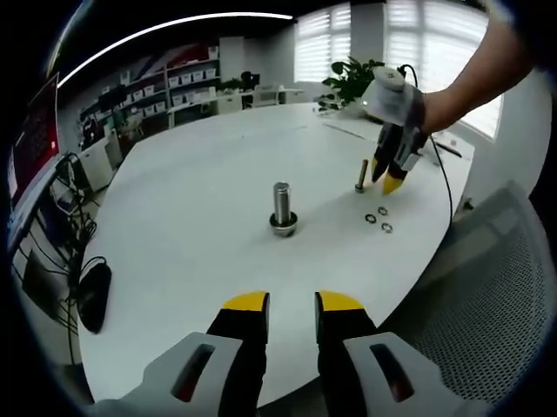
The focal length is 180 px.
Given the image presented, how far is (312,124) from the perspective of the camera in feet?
2.215

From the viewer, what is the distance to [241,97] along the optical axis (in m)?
2.521

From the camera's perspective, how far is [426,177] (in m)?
0.378

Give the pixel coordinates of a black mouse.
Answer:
(93, 294)

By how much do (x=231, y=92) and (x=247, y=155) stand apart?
3210 mm

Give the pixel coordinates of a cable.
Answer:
(445, 175)

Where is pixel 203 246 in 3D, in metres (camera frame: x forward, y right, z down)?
(0.226, -0.116, 0.047)

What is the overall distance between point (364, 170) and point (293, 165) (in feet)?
0.523

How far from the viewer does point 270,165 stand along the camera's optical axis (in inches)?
15.57

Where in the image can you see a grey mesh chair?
[496, 295]

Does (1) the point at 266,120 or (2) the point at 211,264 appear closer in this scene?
(2) the point at 211,264

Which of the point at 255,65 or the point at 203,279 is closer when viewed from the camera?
the point at 203,279

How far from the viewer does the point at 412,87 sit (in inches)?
6.16

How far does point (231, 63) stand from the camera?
3.599 m

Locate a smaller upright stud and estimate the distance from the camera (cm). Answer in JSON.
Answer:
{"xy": [361, 174], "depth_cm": 29.5}

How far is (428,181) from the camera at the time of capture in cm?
36.6

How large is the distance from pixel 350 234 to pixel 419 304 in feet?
0.444

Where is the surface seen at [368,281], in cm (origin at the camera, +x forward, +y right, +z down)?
(18.6, 9.0, 8.0)

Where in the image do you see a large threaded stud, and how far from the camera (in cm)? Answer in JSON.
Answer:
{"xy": [282, 208], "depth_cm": 22.1}

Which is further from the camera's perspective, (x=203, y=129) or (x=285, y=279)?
(x=203, y=129)

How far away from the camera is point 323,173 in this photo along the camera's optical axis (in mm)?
366

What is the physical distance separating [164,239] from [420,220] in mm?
419
